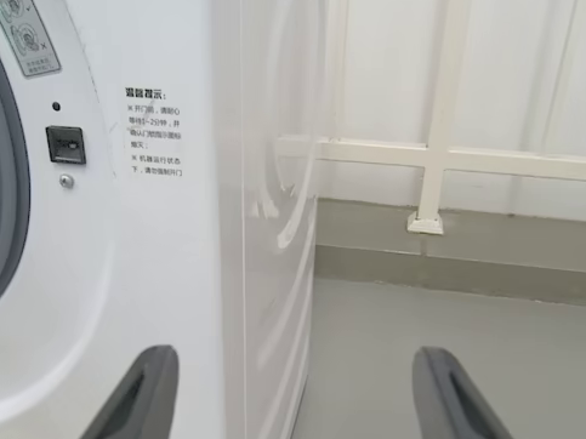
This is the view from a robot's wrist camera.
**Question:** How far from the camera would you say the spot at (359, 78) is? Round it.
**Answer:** 110 centimetres

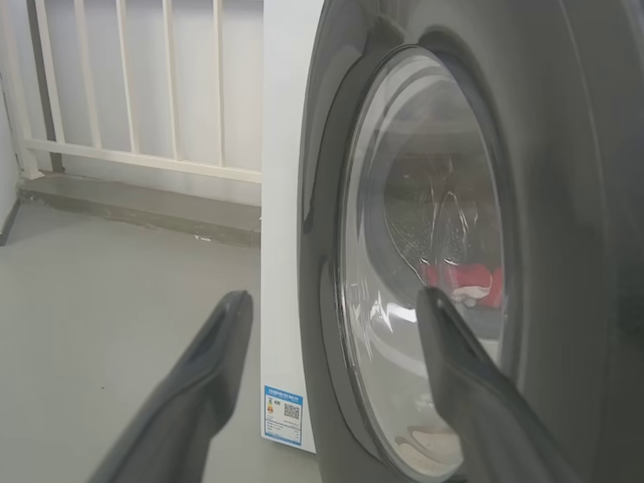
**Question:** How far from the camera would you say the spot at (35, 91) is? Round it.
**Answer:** 138 centimetres

